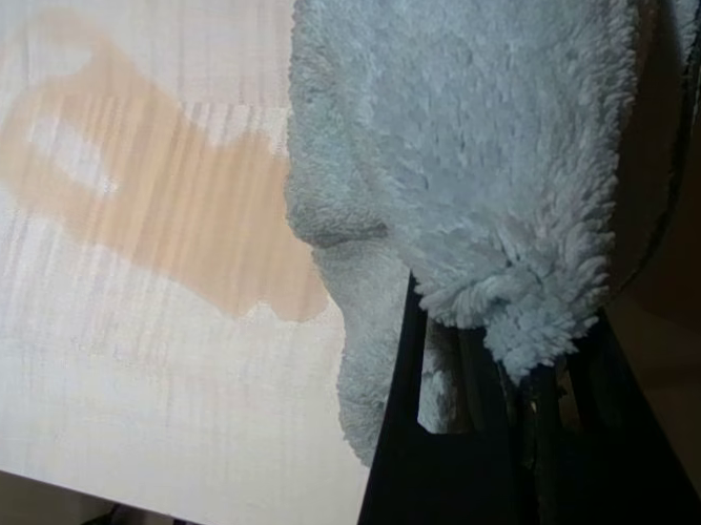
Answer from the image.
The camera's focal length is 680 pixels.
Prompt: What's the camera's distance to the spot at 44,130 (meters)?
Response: Depth: 0.378 meters.

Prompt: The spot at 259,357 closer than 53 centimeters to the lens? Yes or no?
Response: yes

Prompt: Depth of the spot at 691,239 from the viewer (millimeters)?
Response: Around 251 millimeters.

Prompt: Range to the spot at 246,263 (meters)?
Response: I'd estimate 0.329 meters.

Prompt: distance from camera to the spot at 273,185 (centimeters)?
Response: The camera is 32.6 centimeters from the spot at 273,185.

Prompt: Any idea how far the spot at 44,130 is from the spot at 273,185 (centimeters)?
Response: Approximately 13.7 centimeters.

